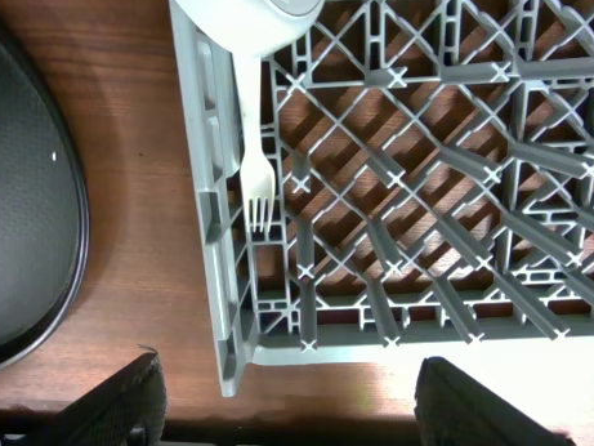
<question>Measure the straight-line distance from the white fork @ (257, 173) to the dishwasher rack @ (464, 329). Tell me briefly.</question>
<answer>It's about 6.8 inches.</answer>
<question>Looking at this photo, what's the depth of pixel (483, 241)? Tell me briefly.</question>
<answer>About 12.7 inches.</answer>
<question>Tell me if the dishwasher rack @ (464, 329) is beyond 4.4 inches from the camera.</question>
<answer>yes</answer>
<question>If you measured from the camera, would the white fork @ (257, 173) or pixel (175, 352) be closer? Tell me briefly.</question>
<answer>Going with the white fork @ (257, 173).</answer>
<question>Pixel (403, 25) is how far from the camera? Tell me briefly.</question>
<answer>Close to 10.7 inches.</answer>
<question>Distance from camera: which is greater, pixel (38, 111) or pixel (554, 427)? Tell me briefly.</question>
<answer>Pixel (554, 427) is more distant.</answer>
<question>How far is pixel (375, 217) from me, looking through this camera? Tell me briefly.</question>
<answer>12.7 inches or so.</answer>
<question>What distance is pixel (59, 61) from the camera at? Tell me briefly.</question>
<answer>About 12.0 inches from the camera.</answer>
